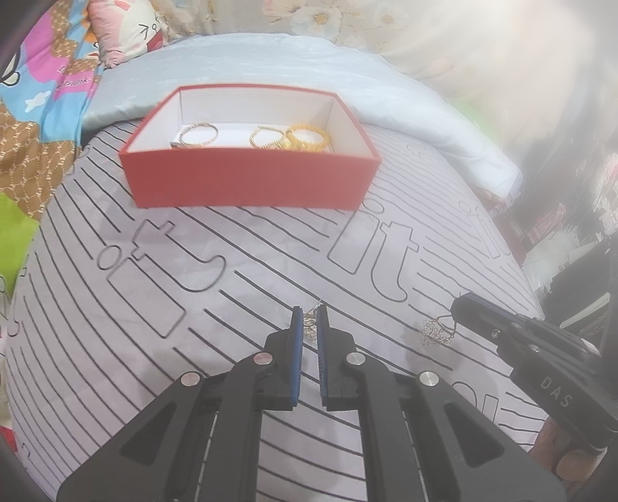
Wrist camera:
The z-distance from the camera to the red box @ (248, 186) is 192 mm.
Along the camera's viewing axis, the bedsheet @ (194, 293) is 158 mm out.
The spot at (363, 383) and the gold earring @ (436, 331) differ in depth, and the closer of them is the spot at (363, 383).
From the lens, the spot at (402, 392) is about 64 mm away.
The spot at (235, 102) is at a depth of 276 mm.
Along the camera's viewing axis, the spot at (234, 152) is 162 mm out.
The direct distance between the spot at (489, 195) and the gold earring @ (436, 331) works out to 523 mm.
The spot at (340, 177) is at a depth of 200 mm.
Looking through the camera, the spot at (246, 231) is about 198 mm away.
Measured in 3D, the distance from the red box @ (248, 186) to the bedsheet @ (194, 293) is 99 mm.
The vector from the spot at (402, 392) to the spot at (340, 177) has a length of 175 mm.
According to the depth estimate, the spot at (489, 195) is 487 mm from the camera.
